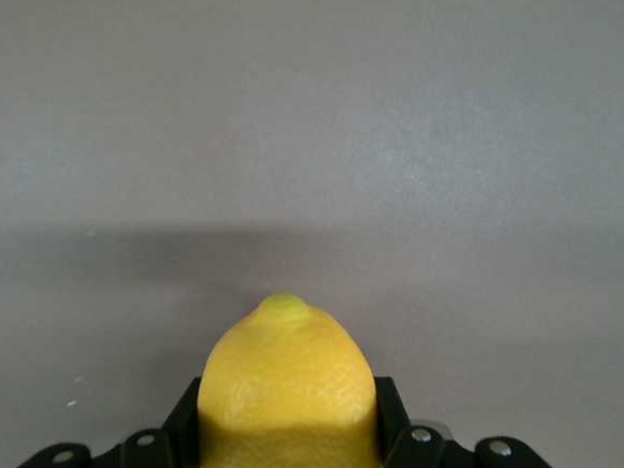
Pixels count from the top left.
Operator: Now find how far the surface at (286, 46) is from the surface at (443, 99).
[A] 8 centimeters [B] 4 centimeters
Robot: A
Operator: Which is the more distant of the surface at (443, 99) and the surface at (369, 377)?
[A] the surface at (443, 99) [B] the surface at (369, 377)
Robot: A
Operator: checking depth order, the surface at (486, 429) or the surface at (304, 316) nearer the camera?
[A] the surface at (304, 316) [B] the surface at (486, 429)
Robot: A
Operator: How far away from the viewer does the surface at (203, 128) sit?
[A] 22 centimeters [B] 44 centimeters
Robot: A
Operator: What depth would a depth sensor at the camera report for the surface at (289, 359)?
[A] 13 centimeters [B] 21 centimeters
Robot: A
